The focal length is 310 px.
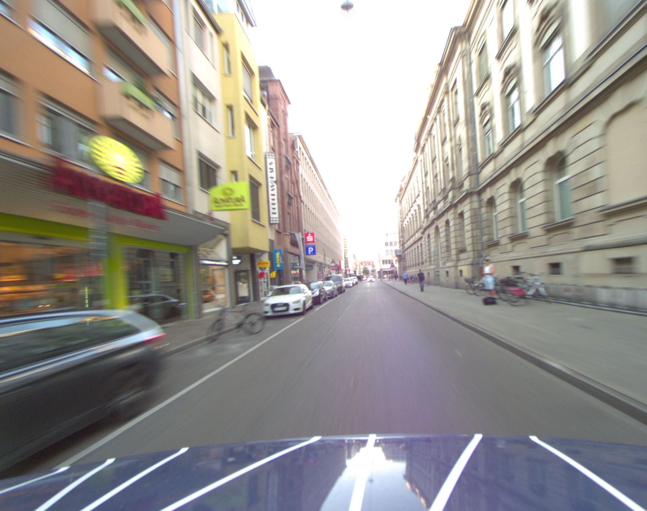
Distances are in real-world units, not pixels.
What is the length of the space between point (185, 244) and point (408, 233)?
51087 millimetres

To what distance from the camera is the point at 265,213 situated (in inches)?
861

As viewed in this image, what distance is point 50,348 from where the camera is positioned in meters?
5.00

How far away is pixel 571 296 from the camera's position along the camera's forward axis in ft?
31.0

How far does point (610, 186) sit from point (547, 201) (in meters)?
3.45

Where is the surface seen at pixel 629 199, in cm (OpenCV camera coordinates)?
(886, -165, 785)

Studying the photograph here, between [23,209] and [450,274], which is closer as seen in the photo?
[23,209]

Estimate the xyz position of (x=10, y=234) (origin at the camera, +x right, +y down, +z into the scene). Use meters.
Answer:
(-6.75, -0.40, 8.21)

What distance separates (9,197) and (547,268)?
1582 centimetres

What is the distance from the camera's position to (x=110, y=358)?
418 centimetres

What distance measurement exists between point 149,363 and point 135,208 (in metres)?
5.87

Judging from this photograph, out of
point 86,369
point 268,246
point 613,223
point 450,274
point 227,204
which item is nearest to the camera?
point 86,369

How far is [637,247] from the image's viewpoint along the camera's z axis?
721 centimetres

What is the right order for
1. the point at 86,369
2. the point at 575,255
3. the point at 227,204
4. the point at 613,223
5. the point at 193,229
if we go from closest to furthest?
the point at 86,369
the point at 613,223
the point at 575,255
the point at 193,229
the point at 227,204

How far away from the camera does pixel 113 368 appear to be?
162 inches

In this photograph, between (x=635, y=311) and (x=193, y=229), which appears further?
(x=193, y=229)

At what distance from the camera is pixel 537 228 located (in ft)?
41.8

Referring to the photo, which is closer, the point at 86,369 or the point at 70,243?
the point at 86,369

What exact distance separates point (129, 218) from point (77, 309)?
4.40 meters

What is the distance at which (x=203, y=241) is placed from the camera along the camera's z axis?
46.7ft

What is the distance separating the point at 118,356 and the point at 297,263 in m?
26.2

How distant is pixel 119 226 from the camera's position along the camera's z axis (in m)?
8.79

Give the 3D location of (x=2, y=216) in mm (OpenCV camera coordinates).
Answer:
(-6514, -756, 7770)
